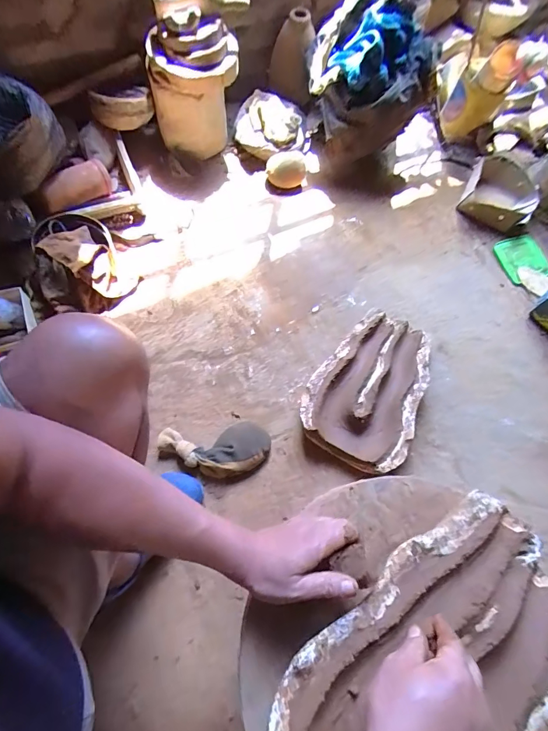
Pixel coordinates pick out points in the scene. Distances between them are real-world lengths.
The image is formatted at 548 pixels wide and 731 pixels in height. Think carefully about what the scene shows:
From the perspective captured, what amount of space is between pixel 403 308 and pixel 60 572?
33.45 inches

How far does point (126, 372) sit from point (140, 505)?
0.131m

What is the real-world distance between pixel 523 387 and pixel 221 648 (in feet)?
2.743

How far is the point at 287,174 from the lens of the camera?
101.8cm

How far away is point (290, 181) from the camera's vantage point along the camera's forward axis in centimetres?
102.6

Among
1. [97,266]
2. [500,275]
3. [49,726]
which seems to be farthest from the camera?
[500,275]

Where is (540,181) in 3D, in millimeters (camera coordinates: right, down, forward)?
(702, -487, 985)

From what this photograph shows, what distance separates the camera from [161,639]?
65.1cm

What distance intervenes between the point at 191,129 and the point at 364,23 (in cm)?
45.9

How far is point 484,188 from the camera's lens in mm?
1066

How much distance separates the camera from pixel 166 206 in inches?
38.02

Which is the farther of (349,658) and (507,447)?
(507,447)

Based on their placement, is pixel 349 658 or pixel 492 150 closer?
pixel 349 658

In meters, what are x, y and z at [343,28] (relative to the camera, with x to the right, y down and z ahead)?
(0.169, -0.815, 0.904)

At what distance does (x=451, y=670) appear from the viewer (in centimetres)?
30.1

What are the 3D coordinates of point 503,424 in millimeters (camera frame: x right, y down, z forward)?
(517, 133, 839)

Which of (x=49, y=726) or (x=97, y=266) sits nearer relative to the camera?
(x=49, y=726)

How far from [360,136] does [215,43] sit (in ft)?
1.304

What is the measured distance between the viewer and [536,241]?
40.83 inches

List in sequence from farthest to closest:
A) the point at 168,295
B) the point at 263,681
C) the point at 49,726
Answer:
the point at 168,295, the point at 263,681, the point at 49,726

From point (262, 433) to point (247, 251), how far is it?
478 mm

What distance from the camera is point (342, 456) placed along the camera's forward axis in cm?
74.2

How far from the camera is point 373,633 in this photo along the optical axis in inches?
15.43
